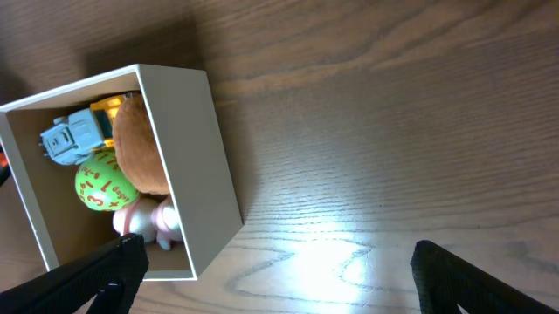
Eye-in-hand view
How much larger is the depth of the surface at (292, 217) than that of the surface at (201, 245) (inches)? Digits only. 2.4
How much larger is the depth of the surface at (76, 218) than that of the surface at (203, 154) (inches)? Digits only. 1.9
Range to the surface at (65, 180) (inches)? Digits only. 12.9
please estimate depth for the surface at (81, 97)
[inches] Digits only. 11.4
